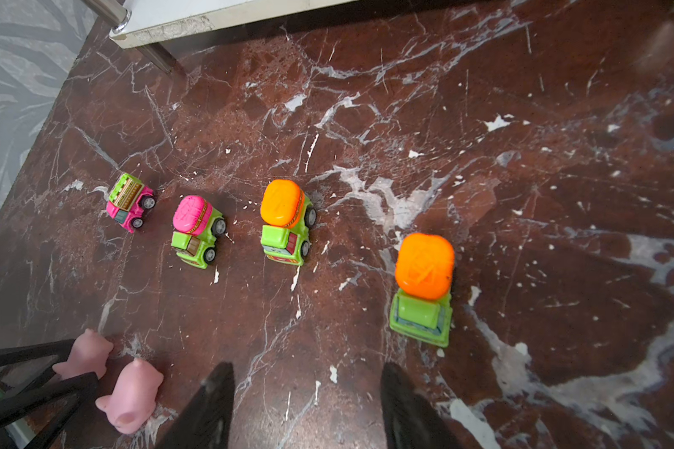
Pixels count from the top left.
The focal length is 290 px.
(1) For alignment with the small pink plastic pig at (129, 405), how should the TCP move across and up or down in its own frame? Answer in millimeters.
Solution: left 123 millimeters, down 121 millimeters
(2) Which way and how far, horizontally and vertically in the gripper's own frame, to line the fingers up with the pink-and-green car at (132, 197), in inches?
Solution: left 6.6 inches, down 1.1 inches
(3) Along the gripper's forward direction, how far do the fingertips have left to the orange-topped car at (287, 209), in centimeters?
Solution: 10.4 centimeters
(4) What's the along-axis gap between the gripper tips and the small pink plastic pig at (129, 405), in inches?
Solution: 2.6 inches
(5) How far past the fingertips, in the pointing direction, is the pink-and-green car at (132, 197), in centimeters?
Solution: 20.2 centimeters
